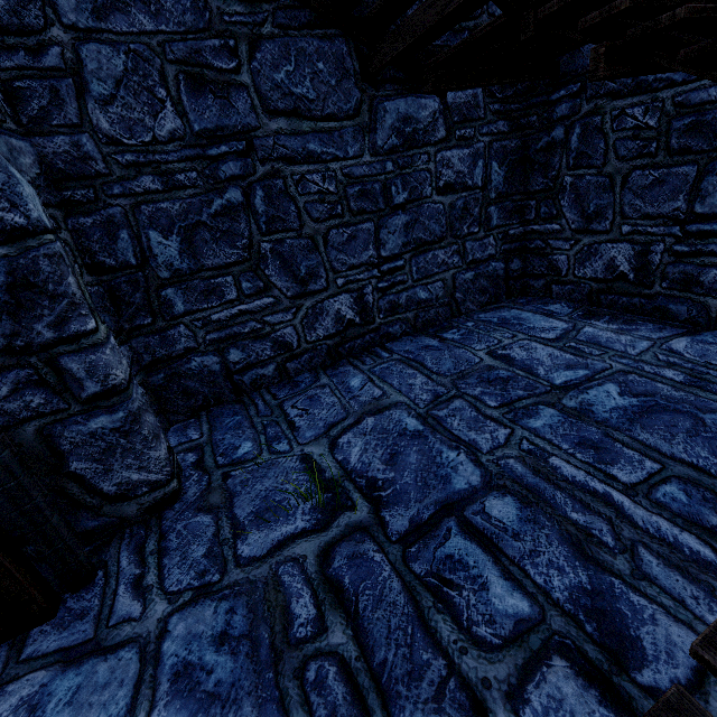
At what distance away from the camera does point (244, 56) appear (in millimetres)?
3625

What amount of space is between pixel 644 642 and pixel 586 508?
0.78 metres

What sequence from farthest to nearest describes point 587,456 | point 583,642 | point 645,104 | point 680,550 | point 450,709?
point 645,104
point 587,456
point 680,550
point 583,642
point 450,709

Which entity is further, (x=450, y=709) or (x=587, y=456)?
(x=587, y=456)

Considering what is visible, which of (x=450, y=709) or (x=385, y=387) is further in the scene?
(x=385, y=387)

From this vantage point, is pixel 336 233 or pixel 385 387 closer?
pixel 385 387

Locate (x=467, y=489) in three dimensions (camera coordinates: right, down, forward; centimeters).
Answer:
(82, 98, 269)

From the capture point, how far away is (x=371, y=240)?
15.8 ft

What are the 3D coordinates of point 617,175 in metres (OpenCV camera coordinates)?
(3.20, -2.26, 4.42)

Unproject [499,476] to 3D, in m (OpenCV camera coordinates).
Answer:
(1.08, 0.90, 2.74)

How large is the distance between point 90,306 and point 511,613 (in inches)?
130

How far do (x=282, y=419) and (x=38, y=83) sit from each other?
3.71 meters

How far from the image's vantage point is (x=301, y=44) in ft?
12.5

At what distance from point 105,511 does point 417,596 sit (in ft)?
8.14

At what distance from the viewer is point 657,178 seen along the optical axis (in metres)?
4.08

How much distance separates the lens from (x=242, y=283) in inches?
169

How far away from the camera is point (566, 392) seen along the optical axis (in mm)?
3533

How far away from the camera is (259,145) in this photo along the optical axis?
3.92 meters

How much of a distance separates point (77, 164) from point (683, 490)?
554 cm

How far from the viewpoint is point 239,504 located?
117 inches

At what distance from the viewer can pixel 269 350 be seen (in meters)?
4.69

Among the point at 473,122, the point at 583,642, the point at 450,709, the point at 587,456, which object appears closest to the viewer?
the point at 450,709

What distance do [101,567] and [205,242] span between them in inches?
124
